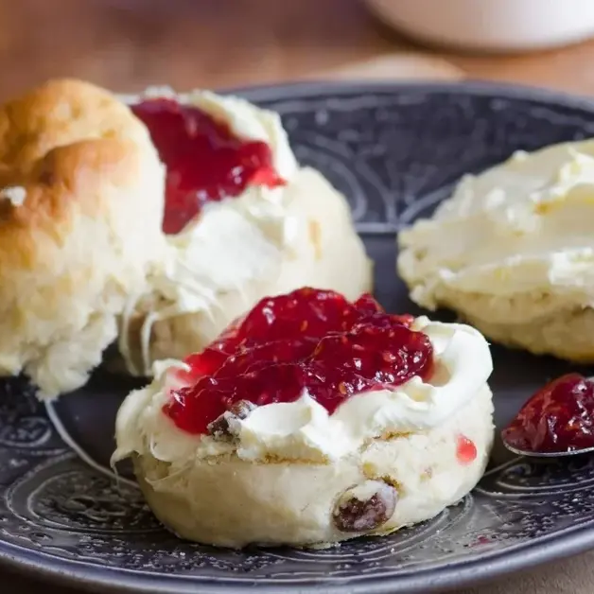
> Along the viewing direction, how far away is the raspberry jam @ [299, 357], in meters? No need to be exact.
roughly 0.27 meters
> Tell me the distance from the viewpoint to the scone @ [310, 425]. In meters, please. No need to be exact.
roughly 0.25 meters
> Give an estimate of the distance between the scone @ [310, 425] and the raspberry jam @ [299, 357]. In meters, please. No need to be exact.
roughly 0.02 meters
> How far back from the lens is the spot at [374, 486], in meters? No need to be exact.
roughly 0.25 meters
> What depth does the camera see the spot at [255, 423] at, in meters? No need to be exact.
roughly 0.25 meters
